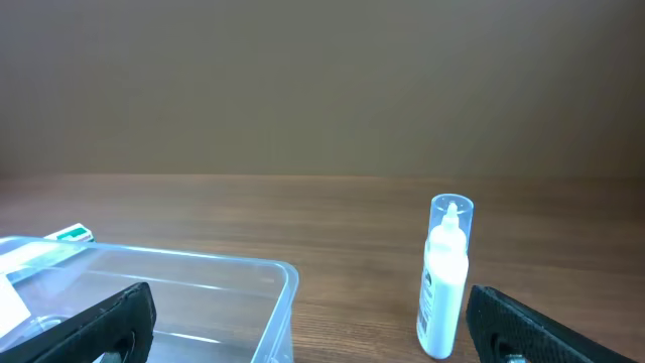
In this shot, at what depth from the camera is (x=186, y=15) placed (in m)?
0.557

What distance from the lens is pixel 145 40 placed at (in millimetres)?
590

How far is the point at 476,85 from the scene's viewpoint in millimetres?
522

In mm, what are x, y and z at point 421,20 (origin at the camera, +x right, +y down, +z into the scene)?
(156, -243, 496)

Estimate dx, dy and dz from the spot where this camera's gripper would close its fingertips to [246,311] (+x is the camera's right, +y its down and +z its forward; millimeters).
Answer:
(-67, 85, 205)

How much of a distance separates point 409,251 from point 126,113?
61.2cm

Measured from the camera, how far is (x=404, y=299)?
33.7 cm

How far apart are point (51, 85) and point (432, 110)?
757 millimetres

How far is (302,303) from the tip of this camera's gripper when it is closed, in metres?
0.267

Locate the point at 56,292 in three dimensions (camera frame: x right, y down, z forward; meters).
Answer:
(-0.265, 0.114, 0.326)

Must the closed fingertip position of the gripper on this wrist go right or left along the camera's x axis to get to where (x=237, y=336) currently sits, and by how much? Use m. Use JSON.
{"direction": "left", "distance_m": 0.079}

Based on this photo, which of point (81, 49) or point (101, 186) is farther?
point (101, 186)

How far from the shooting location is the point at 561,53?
1.580 ft

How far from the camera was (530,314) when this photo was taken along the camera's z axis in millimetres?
73

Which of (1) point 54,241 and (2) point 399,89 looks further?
(2) point 399,89

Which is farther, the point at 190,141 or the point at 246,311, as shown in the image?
the point at 190,141

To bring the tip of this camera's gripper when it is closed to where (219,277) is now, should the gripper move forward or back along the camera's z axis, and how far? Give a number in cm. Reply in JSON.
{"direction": "forward", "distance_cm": 18.8}

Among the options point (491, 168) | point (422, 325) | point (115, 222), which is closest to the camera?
point (422, 325)

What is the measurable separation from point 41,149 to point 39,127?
0.188 feet

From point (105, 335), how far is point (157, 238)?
18.16 inches

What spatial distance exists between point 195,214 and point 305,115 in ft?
0.847

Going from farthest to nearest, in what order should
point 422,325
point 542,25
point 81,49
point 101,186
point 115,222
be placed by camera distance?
point 101,186
point 81,49
point 115,222
point 542,25
point 422,325

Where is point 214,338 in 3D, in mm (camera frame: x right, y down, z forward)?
(-101, 152, 313)

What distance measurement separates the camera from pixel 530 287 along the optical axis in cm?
33.9

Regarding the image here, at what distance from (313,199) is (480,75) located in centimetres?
33.3

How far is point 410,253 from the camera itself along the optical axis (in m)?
0.408

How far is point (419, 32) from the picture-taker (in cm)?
50.4
